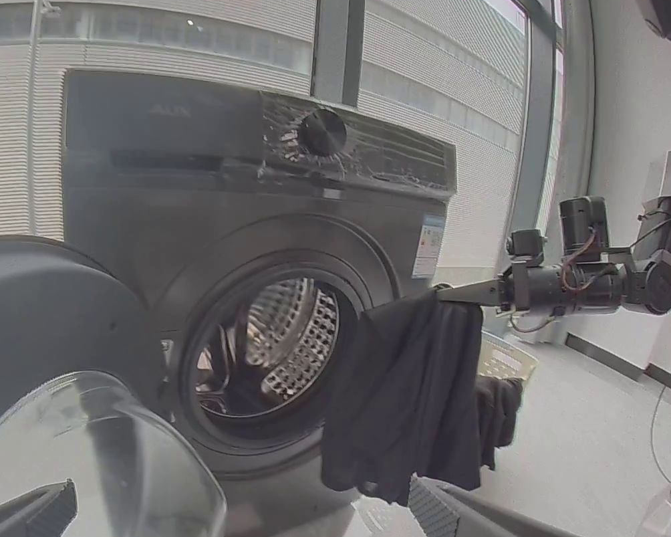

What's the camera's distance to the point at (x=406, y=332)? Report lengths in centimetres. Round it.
39 cm.
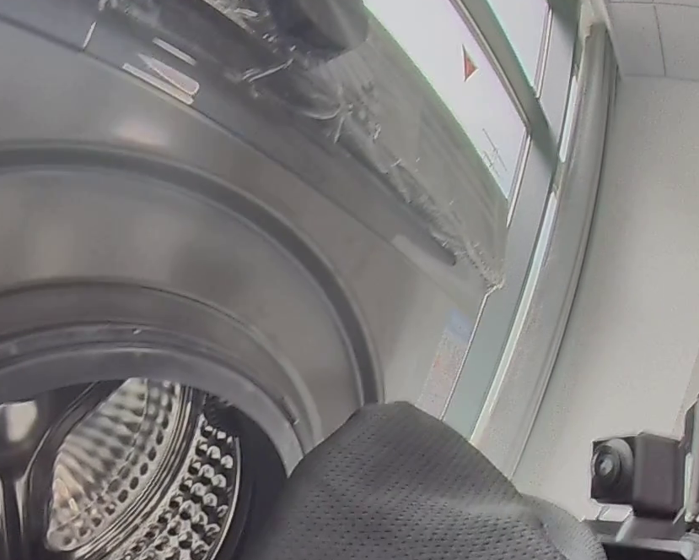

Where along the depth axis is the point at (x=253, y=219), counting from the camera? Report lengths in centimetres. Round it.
21 cm.
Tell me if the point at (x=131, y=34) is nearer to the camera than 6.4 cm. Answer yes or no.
No.
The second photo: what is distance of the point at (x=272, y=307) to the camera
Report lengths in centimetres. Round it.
23 cm.
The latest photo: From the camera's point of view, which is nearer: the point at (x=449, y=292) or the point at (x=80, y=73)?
The point at (x=80, y=73).
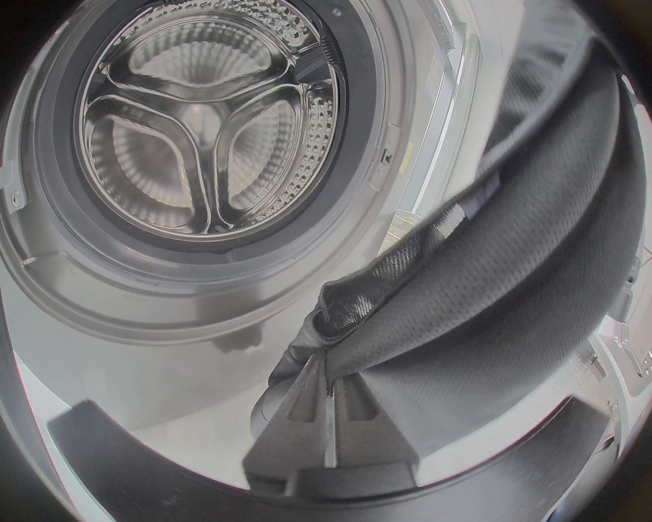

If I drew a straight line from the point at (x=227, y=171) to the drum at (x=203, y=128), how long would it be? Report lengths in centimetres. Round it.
11 cm.
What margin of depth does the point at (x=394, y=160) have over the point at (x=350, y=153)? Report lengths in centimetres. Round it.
3 cm.
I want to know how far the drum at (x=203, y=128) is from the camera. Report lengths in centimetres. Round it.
25 cm.
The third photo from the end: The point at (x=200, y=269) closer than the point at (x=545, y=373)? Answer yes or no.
Yes.
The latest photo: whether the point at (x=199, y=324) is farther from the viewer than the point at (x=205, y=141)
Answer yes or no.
No.
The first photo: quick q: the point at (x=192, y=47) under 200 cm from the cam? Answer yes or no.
Yes.
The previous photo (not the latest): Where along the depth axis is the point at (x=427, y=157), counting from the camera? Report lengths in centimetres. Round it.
30 cm.
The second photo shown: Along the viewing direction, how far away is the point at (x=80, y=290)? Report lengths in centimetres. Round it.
15 cm.
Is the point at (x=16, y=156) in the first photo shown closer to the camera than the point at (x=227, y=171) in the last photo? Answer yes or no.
No.
